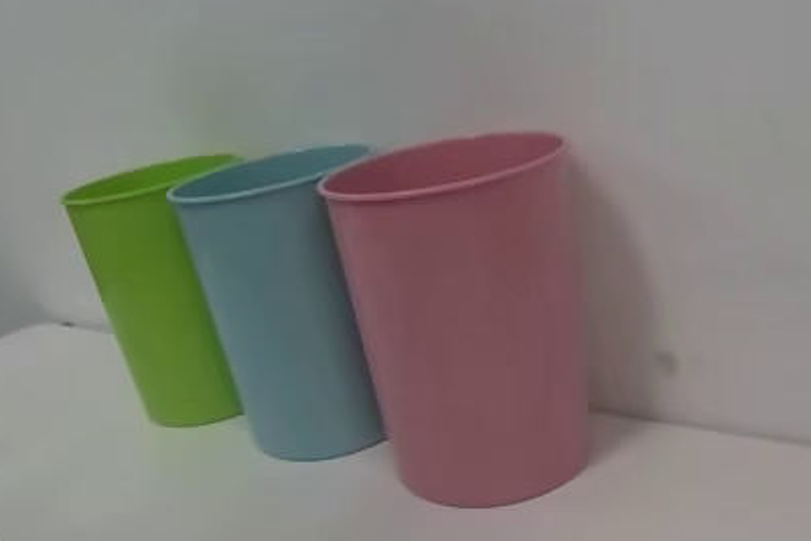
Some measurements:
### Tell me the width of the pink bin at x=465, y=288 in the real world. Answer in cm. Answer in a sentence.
The span of the pink bin at x=465, y=288 from edge to edge is 14.4cm.

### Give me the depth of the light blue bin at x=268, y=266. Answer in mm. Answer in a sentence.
Looking through the camera, the light blue bin at x=268, y=266 is about 569mm away.

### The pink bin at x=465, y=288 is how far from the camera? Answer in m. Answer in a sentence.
From the lens, the pink bin at x=465, y=288 is about 0.476m away.

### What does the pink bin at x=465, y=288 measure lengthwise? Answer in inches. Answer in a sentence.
The actual length of the pink bin at x=465, y=288 is close to 10.3in.

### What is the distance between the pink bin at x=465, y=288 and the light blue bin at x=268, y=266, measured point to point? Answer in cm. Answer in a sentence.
As the crow flies, the pink bin at x=465, y=288 to the light blue bin at x=268, y=266 is 16.6cm.

